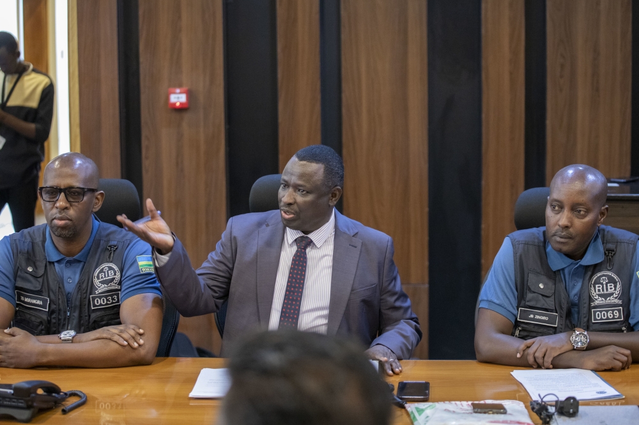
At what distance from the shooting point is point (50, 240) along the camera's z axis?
97.4 inches

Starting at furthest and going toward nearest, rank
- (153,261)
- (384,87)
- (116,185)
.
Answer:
(384,87) → (116,185) → (153,261)

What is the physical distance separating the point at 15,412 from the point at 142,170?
279 centimetres

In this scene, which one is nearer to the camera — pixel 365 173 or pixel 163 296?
pixel 163 296

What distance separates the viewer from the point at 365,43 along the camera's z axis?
161 inches

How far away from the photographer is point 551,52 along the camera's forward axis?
4.01 meters

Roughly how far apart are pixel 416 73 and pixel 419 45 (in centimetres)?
18

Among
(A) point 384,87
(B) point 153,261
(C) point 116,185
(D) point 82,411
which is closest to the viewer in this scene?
(D) point 82,411

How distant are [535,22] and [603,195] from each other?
204cm

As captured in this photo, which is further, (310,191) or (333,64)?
(333,64)

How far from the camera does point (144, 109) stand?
422 centimetres

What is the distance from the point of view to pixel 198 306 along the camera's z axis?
7.76 ft

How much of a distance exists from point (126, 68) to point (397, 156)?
6.27 feet

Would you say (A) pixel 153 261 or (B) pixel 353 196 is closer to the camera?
(A) pixel 153 261

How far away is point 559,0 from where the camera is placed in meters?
3.97

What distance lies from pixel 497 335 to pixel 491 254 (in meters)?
2.02

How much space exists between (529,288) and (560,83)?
212 centimetres

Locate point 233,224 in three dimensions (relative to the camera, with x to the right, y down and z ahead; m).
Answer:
(-0.36, 0.05, 2.66)

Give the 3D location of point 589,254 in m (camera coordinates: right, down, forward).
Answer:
(1.00, 0.16, 2.36)

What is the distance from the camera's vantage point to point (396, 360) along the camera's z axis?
6.80 ft

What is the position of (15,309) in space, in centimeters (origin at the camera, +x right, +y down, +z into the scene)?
(-115, 37, 240)

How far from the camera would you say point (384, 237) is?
2604 millimetres

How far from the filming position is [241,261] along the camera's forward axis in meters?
2.55
